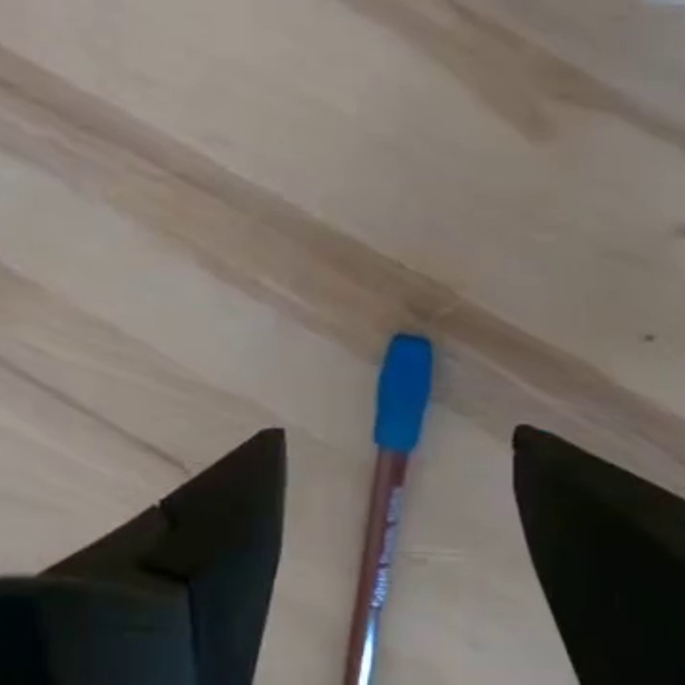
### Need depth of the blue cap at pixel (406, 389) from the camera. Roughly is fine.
13 cm

